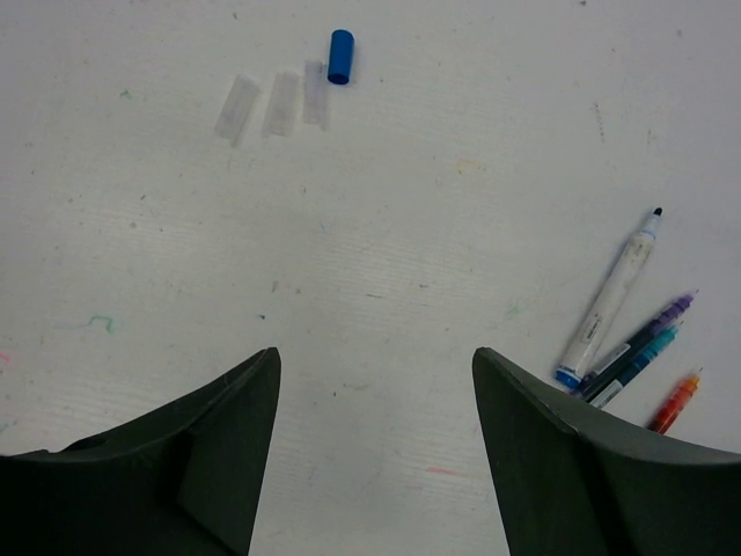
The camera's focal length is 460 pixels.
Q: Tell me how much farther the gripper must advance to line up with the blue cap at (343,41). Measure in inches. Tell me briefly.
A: About 9.0 inches, forward only.
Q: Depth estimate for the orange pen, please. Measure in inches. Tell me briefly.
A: Approximately 11.8 inches.
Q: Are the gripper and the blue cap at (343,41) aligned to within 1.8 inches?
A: Yes.
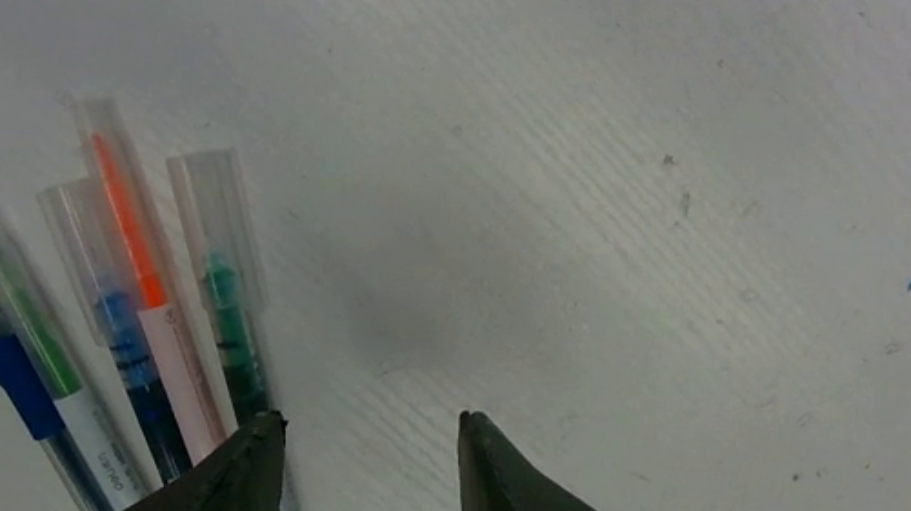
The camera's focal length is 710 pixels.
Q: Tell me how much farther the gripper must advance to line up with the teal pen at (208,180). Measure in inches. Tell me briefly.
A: About 2.7 inches, forward only.
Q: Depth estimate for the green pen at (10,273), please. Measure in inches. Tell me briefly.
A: Approximately 7.4 inches.
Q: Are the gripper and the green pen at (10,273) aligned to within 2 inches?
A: No.
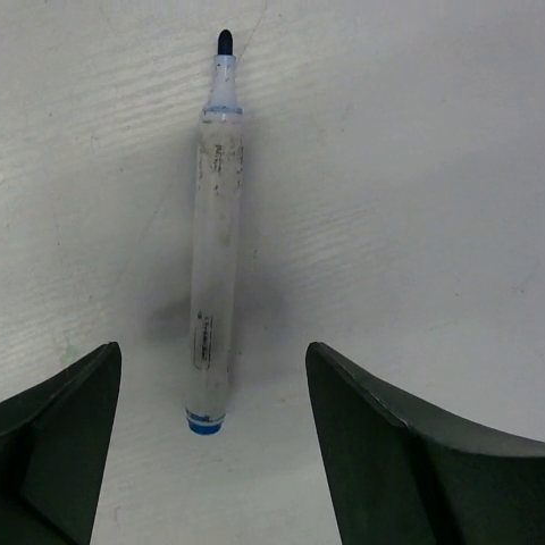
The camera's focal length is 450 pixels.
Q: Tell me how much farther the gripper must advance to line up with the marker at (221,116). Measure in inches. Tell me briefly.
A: About 1.8 inches, forward only.
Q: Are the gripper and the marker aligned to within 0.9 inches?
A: No.
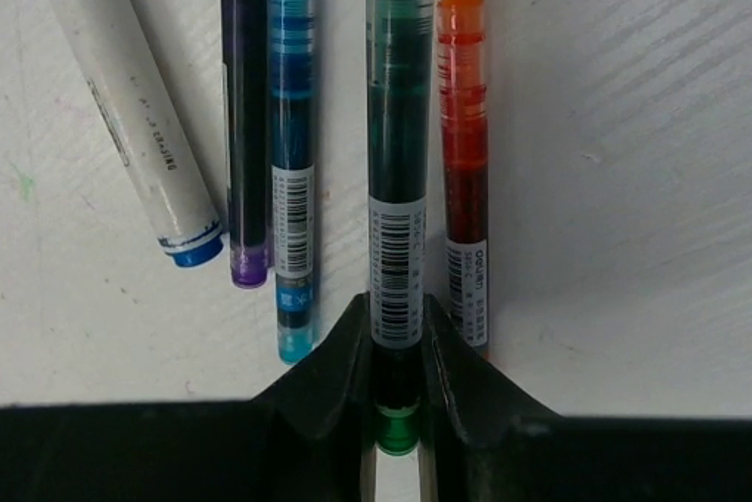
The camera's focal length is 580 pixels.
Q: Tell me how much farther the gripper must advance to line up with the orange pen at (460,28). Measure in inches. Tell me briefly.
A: About 0.6 inches, forward only.
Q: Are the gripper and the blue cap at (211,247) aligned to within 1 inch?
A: No.
